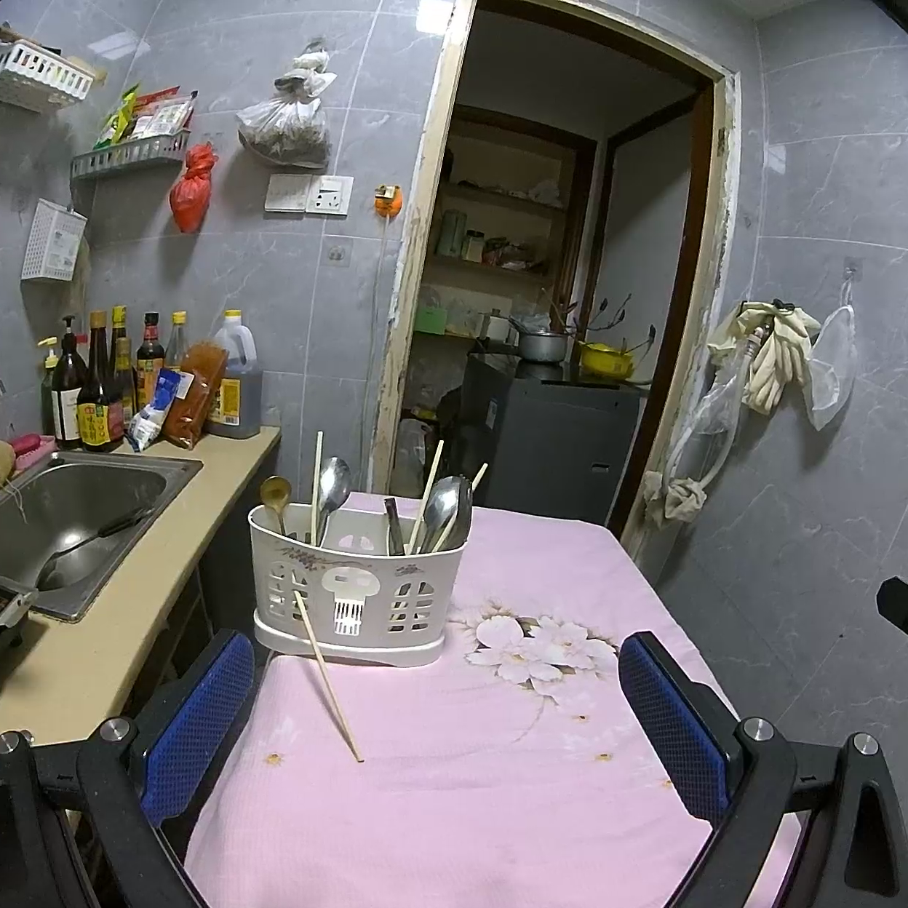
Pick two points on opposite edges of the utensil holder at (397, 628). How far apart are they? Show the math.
True size: about 17.5 cm
Edges: (254, 573), (450, 596)
Apparent size = sqrt((450 - 254)^2 + (596 - 573)^2) = 197 px
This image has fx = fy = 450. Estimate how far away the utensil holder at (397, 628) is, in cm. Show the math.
Depth = focal length * true size / apparent size = 450 * 17.5 / 197 = 40.0 cm
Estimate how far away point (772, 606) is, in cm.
76.6
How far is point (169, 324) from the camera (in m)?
0.787
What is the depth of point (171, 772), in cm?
6.2
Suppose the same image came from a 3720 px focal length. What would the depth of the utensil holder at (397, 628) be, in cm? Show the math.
Depth = focal length * true size / apparent size = 3720 * 17.5 / 197 = 330.5 cm
